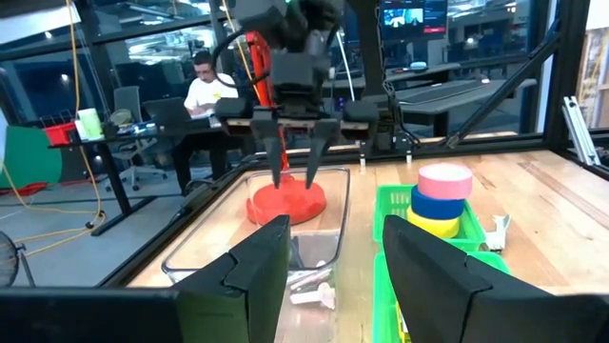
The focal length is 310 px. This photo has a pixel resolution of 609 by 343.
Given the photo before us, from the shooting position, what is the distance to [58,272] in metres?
2.15

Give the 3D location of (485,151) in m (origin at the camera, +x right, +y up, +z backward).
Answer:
(0.420, 0.056, -0.720)

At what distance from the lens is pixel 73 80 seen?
363.5 centimetres

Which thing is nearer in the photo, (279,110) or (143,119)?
(279,110)

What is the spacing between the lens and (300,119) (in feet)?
1.17

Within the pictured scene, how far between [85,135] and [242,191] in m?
2.19

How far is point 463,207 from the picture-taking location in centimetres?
38.4

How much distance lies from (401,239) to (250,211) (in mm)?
489

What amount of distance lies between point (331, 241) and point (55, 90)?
4.58 m

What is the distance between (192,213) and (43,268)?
8.026 ft

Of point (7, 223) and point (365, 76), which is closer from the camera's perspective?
point (365, 76)

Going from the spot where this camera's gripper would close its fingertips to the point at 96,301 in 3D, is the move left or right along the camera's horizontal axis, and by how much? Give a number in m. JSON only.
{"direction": "left", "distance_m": 0.034}

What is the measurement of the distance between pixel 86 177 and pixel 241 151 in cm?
238.1

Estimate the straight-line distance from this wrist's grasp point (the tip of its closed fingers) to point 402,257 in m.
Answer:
0.03

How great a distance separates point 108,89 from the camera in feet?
12.15

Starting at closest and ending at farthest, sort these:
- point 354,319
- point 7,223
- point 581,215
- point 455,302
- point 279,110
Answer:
point 455,302 → point 354,319 → point 279,110 → point 581,215 → point 7,223

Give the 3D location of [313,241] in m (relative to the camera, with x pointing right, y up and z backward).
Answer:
(0.009, -0.100, -0.465)

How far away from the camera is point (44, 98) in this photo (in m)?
3.70

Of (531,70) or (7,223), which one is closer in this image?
(531,70)

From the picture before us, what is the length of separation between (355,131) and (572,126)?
554 mm

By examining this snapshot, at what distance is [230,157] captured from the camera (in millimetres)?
2866

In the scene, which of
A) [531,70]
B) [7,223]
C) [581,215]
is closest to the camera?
[581,215]

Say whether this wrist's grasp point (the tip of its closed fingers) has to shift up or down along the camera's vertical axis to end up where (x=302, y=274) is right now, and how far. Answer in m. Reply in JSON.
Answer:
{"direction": "down", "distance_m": 0.058}

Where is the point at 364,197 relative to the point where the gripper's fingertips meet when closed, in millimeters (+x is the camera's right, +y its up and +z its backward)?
(100, -25, -478)

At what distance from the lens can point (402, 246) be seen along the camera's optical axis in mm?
88

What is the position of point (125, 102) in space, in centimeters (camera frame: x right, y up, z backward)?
(-212.1, 84.1, -355.7)

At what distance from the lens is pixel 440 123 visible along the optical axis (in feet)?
3.44
